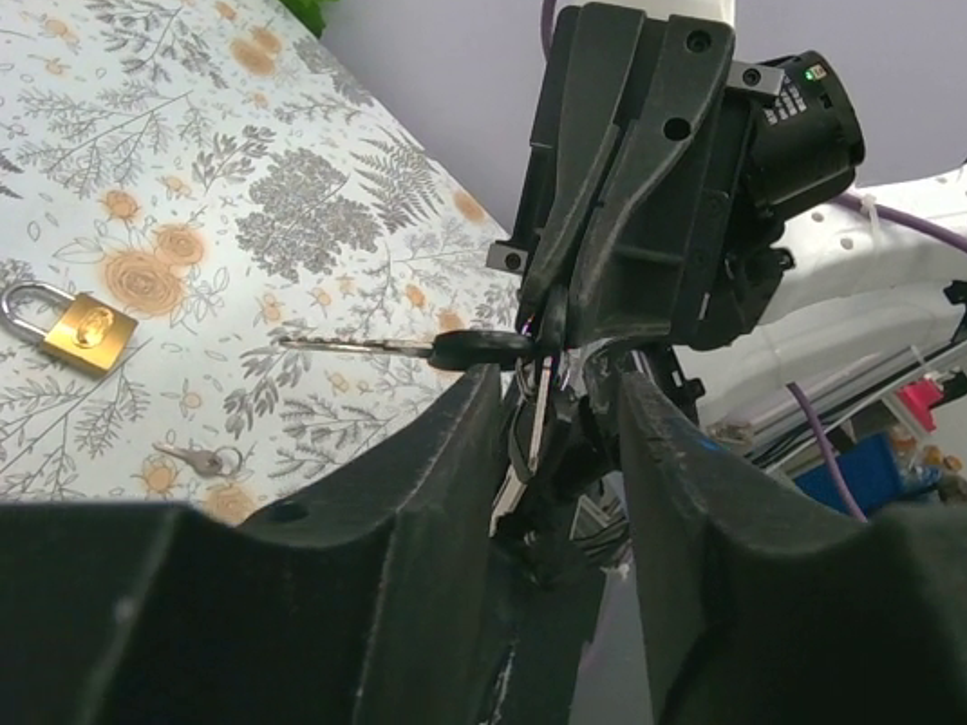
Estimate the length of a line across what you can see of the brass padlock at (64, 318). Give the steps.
True span ≈ 3.3 cm
Endpoints: (47, 353), (76, 294)
Span in the image = sqrt((76 - 47)^2 + (353 - 294)^2) = 66 px
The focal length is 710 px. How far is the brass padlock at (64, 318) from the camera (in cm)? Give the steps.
Distance from the camera = focal length * true span / span in the image = 710 * 3.3 / 66 = 35.5 cm
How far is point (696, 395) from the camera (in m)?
0.48
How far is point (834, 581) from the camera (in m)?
0.03
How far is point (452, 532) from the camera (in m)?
0.07
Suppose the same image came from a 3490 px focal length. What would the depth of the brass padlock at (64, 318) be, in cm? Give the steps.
Distance from the camera = focal length * true span / span in the image = 3490 * 3.3 / 66 = 174.5 cm
